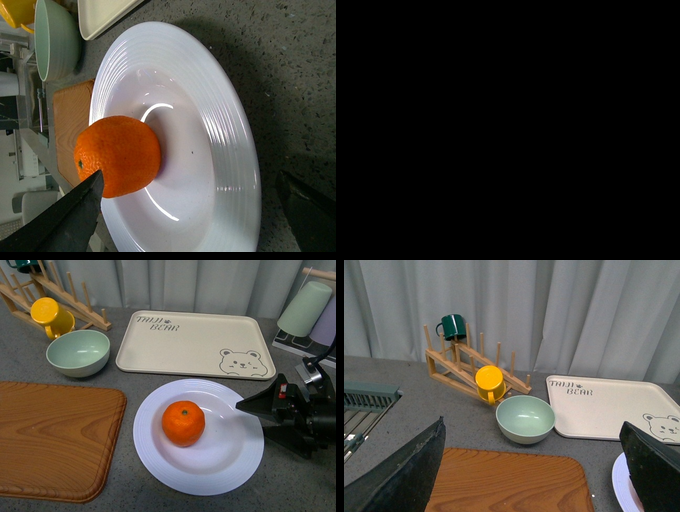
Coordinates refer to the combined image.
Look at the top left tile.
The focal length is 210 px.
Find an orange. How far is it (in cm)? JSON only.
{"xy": [118, 158], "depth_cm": 15.8}
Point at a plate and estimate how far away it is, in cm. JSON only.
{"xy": [210, 120], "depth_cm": 11.5}
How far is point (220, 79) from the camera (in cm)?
10.4
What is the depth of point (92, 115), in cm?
24.9
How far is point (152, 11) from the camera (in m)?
0.196
